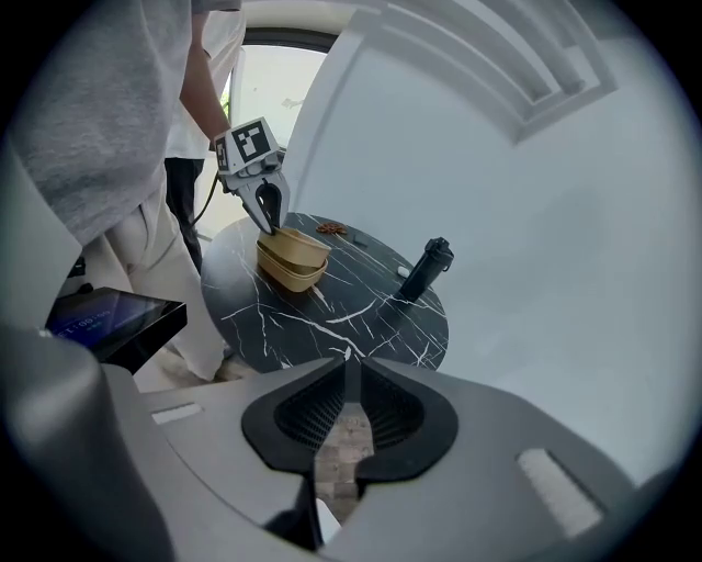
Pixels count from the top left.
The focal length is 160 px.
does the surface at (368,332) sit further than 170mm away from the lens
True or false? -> True
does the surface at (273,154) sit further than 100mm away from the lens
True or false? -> True
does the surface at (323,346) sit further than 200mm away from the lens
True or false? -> True
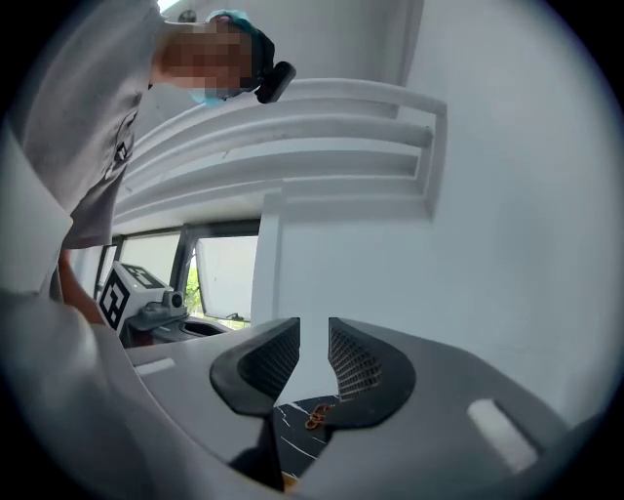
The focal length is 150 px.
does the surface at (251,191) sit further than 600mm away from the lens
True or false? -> True
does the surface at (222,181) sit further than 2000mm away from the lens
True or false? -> False
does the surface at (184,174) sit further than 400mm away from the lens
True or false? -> True
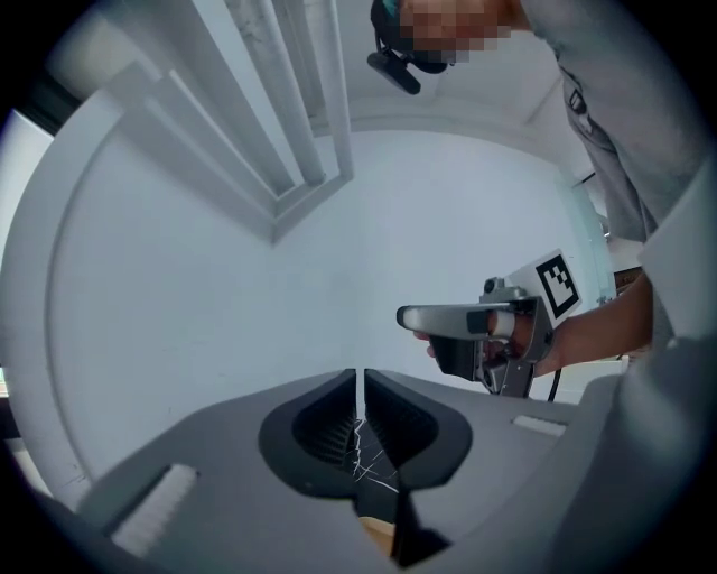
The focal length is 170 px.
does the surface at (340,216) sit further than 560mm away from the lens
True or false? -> True
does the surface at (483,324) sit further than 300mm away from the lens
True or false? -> False
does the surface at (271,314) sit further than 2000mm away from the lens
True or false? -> False
